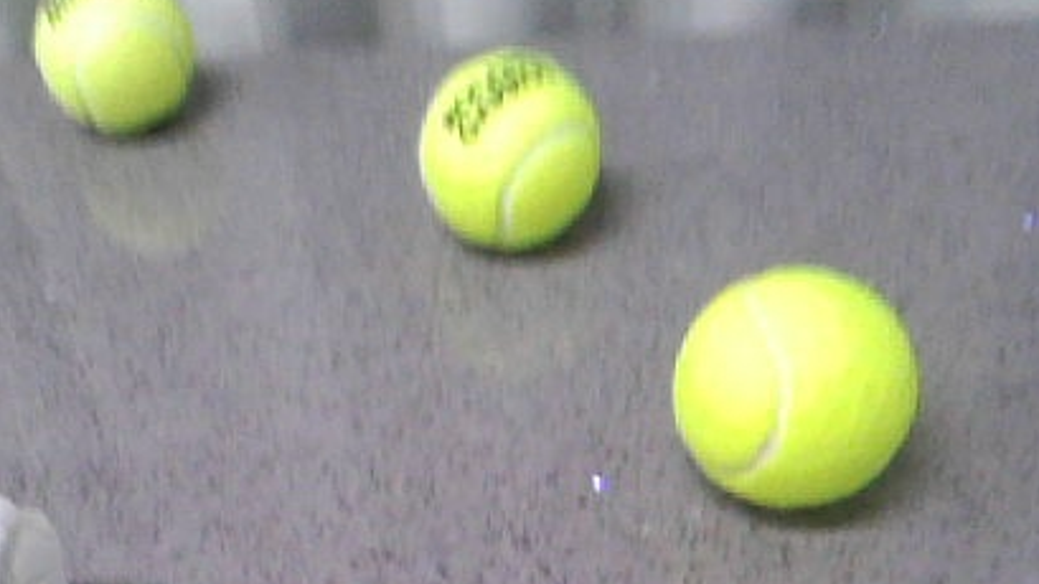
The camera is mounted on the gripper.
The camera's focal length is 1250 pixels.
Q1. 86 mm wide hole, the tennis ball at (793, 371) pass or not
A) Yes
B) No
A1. A)

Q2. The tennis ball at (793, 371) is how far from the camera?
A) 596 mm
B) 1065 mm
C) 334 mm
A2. C)

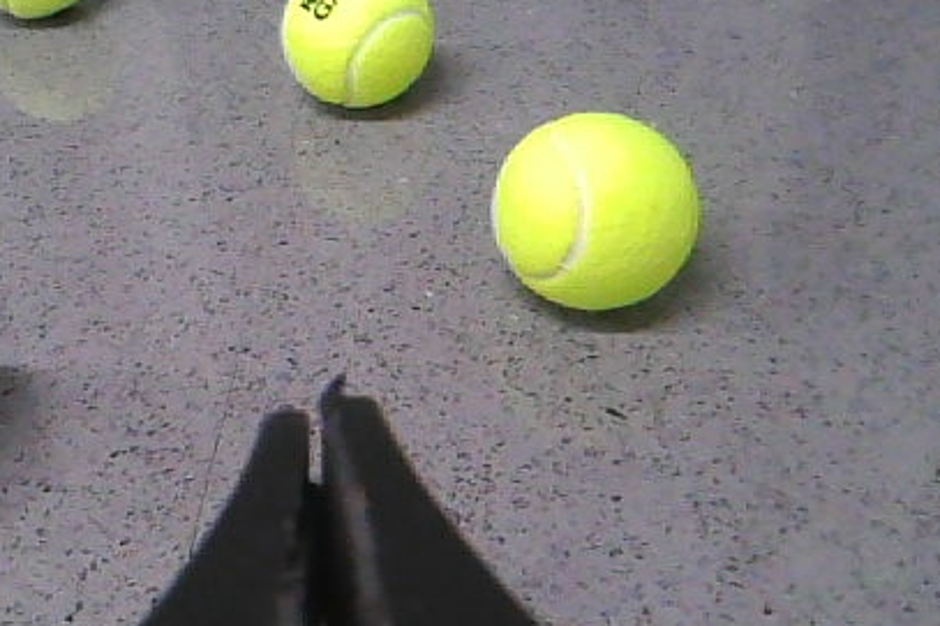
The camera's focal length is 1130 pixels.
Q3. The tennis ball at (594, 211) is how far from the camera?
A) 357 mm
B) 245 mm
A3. A)

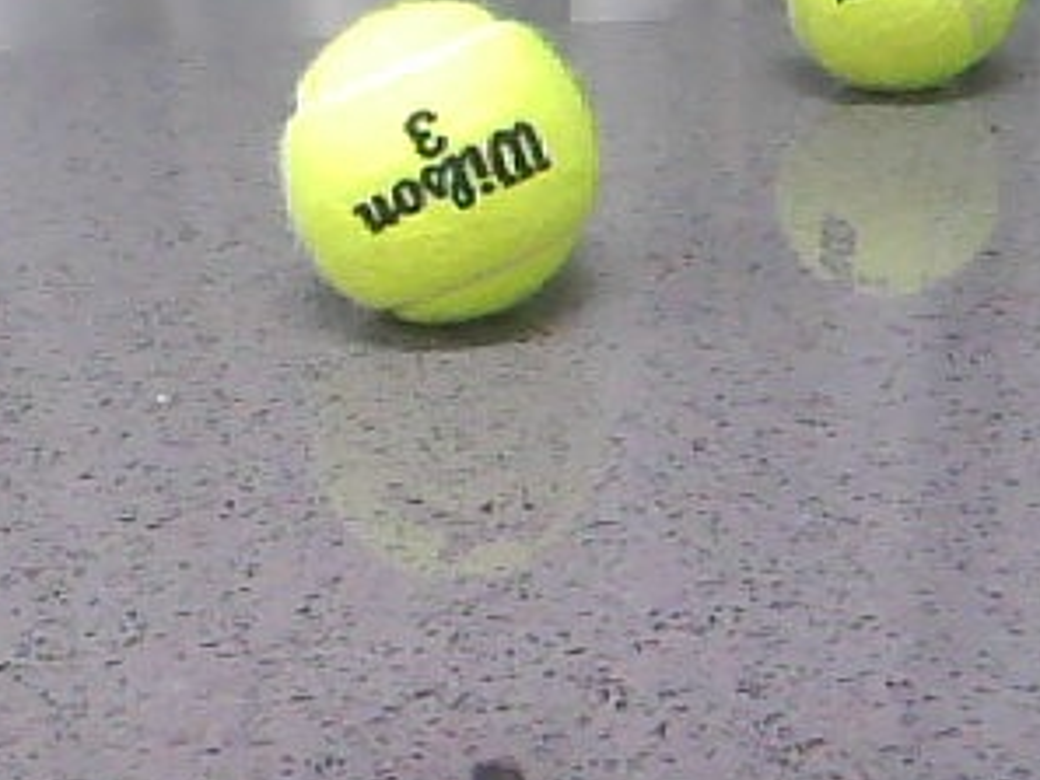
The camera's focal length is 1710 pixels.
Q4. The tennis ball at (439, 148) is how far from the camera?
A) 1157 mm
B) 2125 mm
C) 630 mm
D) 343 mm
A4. D)

